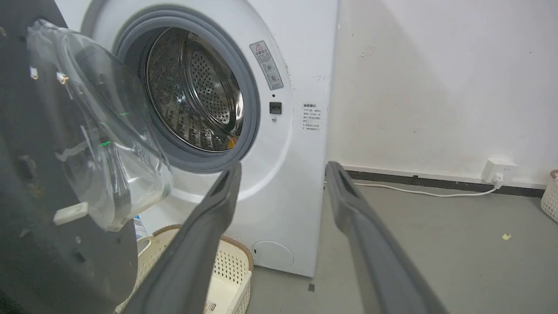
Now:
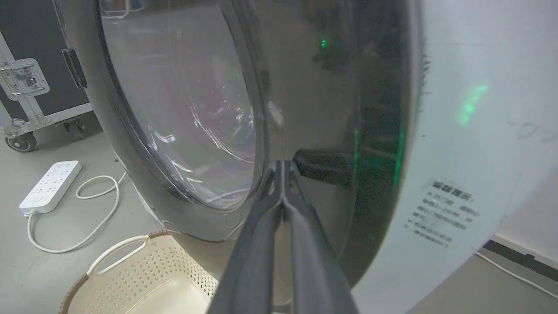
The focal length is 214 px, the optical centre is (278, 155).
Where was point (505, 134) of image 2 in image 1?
[313, 80]
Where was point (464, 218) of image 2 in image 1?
[317, 114]
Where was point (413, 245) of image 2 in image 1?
[309, 135]
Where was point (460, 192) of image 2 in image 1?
[312, 105]
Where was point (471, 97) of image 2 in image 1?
[300, 72]
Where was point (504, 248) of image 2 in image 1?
[401, 177]
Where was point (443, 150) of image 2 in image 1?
[301, 92]
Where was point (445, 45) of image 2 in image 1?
[288, 59]
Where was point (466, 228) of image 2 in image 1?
[320, 118]
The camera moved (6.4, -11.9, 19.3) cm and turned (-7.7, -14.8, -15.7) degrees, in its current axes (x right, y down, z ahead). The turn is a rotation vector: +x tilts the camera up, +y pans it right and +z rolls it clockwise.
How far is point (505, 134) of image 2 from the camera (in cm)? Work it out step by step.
Same point in image 1: (313, 80)
Lens distortion: too large to triangulate
Depth ~ 9.6 cm
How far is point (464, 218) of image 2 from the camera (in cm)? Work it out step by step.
Same point in image 1: (317, 114)
Lens distortion: too large to triangulate
Depth ~ 12.3 cm
